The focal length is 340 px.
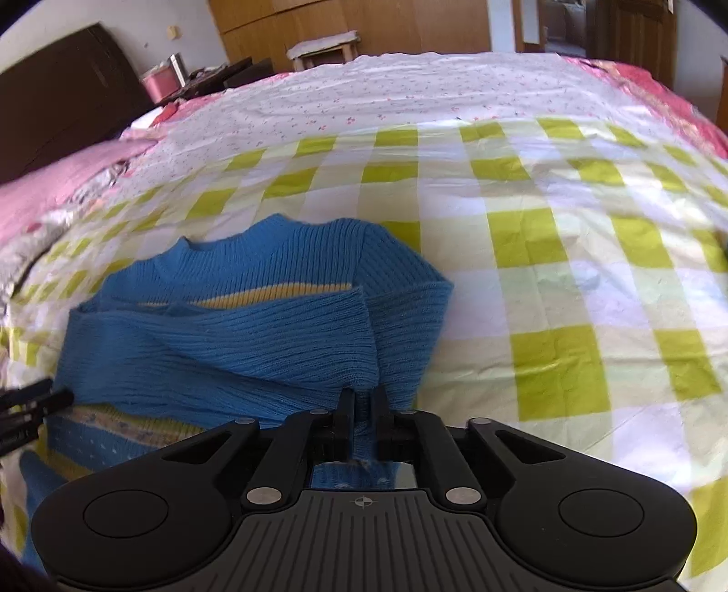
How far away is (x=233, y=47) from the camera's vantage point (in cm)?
160.3

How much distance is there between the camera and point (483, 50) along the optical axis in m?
1.475

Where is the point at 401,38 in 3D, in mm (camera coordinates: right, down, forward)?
(217, -1606, 1492)

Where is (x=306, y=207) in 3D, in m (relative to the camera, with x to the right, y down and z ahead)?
(-0.055, -0.102, 0.310)

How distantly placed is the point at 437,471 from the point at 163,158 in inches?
34.00

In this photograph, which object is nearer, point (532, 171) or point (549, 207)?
point (549, 207)

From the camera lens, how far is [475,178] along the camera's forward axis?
293 mm

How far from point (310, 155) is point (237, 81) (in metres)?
1.167

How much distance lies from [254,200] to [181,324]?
193 millimetres

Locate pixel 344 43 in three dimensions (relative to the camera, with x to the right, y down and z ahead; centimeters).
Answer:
(-10.7, -141.8, 135.7)

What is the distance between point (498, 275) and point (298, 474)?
0.199 meters

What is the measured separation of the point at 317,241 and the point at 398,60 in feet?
2.762

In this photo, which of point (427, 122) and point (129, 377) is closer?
point (129, 377)

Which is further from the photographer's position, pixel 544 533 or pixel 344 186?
pixel 344 186

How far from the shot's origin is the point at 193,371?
7.50 inches

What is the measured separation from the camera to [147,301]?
10.64 inches

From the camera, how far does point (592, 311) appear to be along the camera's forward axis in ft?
0.600

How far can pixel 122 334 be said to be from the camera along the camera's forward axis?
0.752 ft

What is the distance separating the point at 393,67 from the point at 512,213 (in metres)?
0.693

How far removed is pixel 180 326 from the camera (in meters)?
0.206

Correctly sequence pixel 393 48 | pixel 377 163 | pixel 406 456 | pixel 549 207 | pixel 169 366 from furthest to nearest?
1. pixel 393 48
2. pixel 377 163
3. pixel 549 207
4. pixel 169 366
5. pixel 406 456

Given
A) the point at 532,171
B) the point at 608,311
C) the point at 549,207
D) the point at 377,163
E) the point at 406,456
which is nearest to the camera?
the point at 406,456

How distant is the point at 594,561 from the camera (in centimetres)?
3.3
